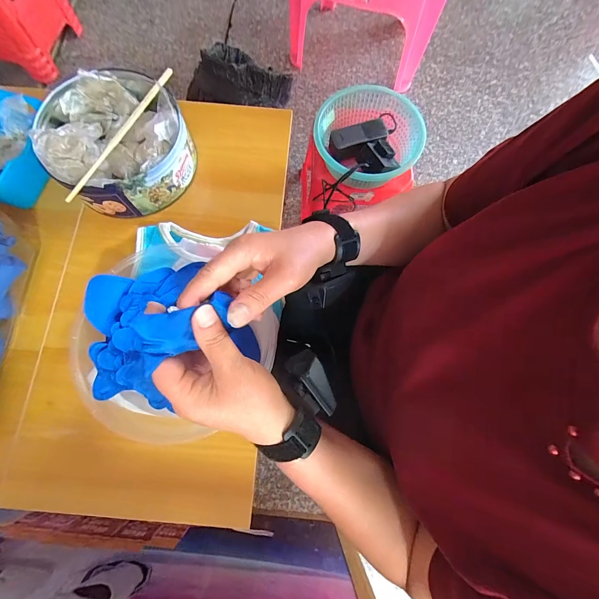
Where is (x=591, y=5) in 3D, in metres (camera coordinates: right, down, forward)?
(1.112, -1.123, 1.156)

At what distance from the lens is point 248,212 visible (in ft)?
1.475

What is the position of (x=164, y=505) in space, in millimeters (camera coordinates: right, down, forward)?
(-153, 235, 345)

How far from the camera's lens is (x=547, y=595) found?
0.163 meters

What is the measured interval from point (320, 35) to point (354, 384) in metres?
1.295

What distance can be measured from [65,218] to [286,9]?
3.843ft

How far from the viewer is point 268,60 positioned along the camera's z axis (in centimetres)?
107.6

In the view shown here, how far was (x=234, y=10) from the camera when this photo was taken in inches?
44.10

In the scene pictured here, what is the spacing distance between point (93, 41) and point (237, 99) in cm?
74.2

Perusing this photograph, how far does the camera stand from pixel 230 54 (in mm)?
856

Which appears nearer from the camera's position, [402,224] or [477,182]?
[477,182]

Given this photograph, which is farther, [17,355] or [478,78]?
[478,78]

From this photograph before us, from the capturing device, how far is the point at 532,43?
1.110 m

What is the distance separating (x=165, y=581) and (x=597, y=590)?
0.573 metres

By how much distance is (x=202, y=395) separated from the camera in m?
0.229

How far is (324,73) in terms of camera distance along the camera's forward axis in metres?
1.082

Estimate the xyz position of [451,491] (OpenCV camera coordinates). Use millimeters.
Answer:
(108, 136, 216)

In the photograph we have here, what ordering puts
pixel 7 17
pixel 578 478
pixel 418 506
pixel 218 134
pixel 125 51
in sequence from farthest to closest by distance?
pixel 125 51 > pixel 7 17 > pixel 218 134 > pixel 418 506 > pixel 578 478

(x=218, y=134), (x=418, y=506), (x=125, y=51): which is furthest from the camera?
(x=125, y=51)

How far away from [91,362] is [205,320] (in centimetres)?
22.6

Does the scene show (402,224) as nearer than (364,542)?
No

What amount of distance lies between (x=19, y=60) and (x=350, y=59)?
107.8 centimetres

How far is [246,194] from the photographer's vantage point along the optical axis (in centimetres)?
45.8
